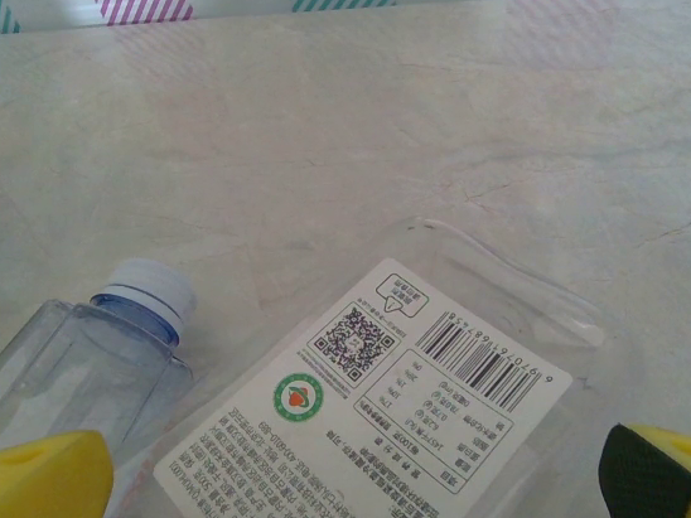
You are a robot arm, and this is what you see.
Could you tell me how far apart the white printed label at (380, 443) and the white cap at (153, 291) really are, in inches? 3.8 inches
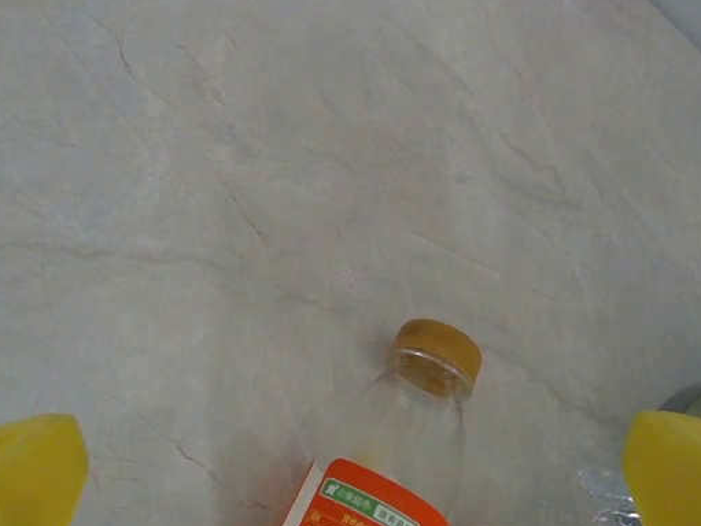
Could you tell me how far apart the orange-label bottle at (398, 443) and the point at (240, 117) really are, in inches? 7.0 inches
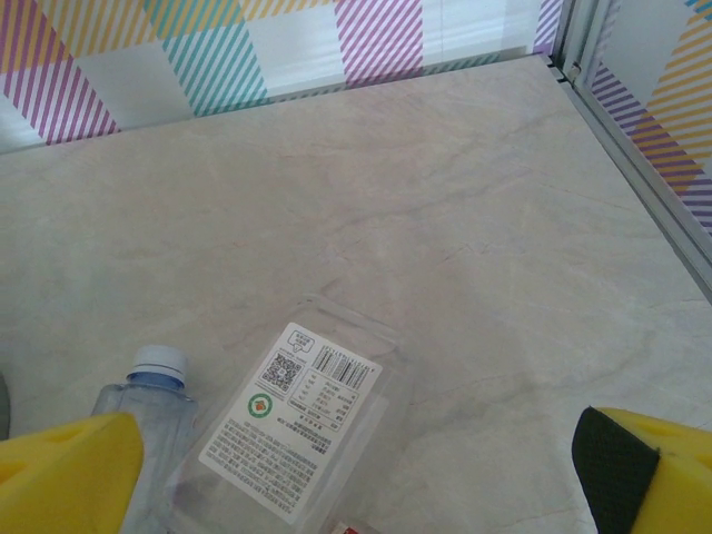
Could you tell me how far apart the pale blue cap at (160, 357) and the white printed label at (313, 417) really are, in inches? 4.2 inches
